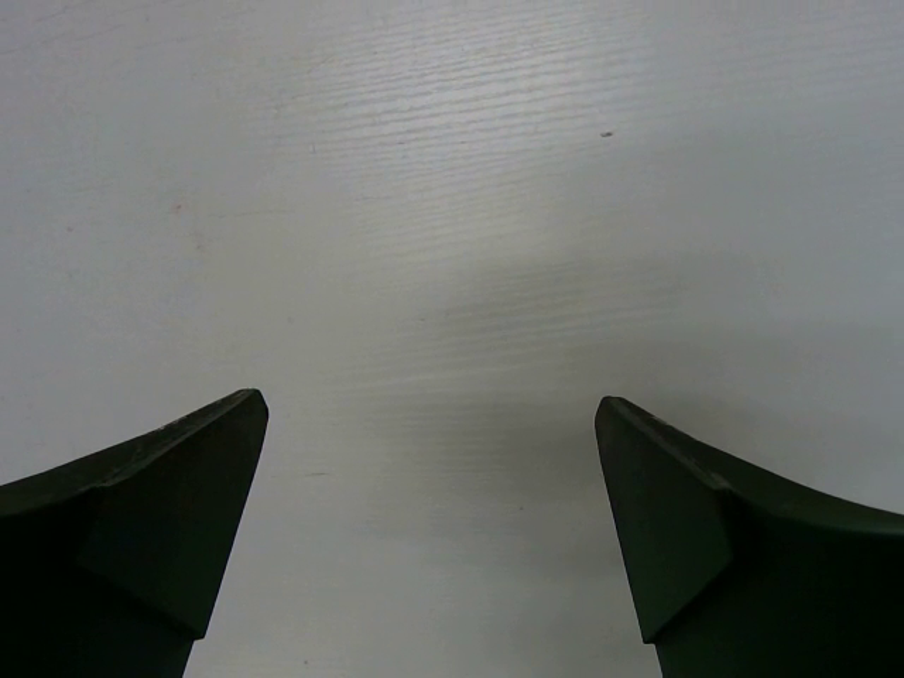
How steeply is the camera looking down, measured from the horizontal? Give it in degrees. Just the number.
73
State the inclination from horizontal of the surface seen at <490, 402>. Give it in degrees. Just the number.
0
